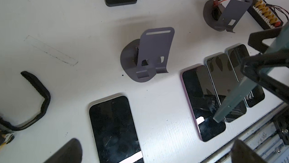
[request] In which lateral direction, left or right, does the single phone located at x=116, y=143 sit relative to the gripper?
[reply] Left
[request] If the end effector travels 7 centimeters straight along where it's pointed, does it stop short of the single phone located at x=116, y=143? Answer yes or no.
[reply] Yes
